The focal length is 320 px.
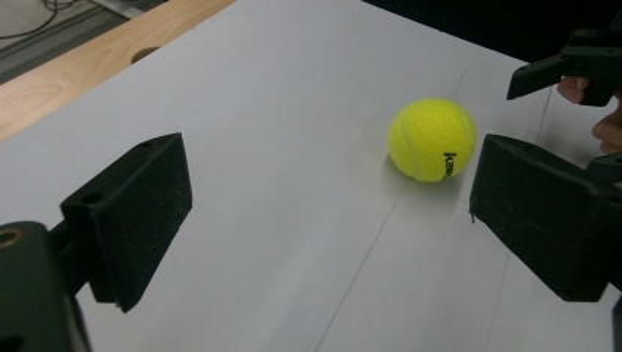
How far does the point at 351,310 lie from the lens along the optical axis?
209mm

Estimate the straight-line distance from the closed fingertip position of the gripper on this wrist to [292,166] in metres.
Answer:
0.166

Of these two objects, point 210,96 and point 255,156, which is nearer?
point 255,156

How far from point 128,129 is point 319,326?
0.750 feet

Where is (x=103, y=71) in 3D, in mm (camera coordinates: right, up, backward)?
(-232, 117, -353)

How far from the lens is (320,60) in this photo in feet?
1.194

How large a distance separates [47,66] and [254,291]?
35.0cm

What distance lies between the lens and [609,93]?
0.774 ft

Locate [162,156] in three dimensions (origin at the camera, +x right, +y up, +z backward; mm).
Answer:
(-37, 5, -78)

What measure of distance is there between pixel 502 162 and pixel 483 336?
0.614 feet

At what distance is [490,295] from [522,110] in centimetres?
22.2

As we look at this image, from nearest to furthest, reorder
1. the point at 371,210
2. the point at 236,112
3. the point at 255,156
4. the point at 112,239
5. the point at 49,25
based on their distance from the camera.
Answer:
1. the point at 112,239
2. the point at 371,210
3. the point at 255,156
4. the point at 236,112
5. the point at 49,25

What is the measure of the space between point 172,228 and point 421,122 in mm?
198

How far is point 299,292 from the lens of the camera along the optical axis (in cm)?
21.3

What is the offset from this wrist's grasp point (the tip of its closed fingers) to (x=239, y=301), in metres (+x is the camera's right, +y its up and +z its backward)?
(-0.051, -0.086, -0.098)

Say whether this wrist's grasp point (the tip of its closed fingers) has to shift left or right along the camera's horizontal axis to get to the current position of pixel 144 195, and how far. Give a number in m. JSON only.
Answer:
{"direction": "left", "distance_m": 0.042}

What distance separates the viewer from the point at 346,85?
34.3cm

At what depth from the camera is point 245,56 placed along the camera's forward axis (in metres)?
0.356

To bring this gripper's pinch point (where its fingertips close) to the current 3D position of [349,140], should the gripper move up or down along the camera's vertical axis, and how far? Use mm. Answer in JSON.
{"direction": "up", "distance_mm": 29}

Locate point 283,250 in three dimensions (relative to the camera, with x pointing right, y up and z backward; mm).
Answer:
(-19, -53, -229)

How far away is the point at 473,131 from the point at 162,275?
0.800 ft

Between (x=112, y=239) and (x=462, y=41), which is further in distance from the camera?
(x=462, y=41)

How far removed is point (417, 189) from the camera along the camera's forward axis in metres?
0.270

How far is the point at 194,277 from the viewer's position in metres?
0.212

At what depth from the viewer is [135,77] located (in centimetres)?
32.0

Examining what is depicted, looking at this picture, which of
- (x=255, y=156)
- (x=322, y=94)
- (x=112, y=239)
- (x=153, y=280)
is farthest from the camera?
(x=322, y=94)

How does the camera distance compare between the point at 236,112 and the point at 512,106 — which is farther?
the point at 512,106
